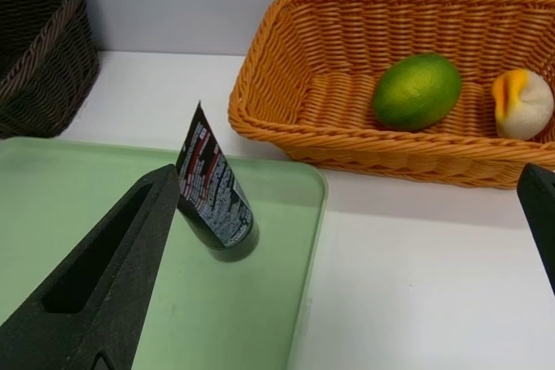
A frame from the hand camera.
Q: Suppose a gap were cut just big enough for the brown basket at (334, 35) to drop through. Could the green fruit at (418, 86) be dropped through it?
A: yes
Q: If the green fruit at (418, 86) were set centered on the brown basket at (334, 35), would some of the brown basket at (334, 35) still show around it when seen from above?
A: yes
